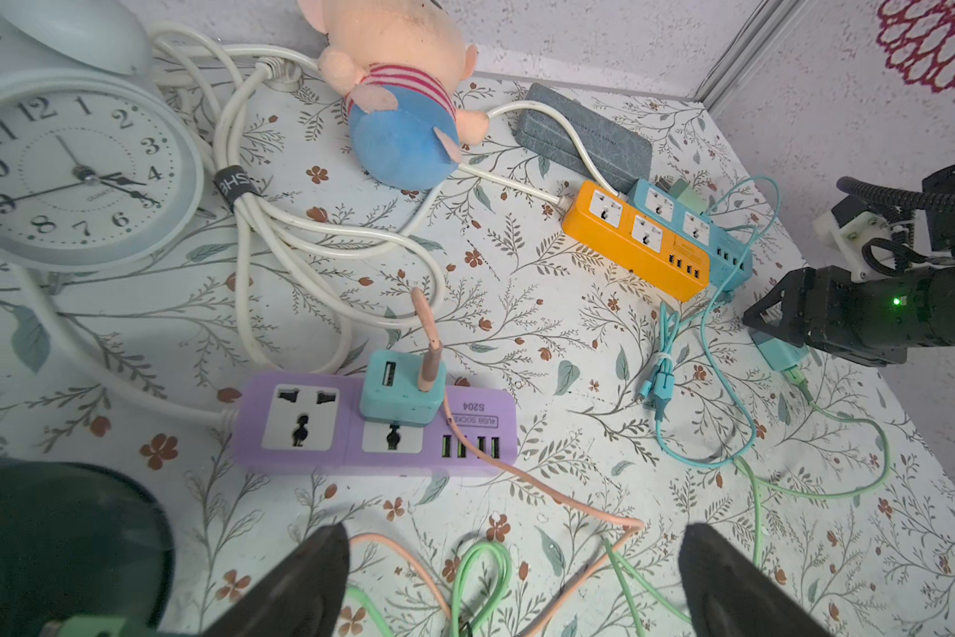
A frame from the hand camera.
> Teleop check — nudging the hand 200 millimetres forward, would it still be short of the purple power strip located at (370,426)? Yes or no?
no
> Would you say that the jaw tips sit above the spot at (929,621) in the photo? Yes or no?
yes
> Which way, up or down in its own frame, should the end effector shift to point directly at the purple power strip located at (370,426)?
down
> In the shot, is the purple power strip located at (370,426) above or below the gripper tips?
above
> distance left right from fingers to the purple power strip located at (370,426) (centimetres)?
8.7 to the left
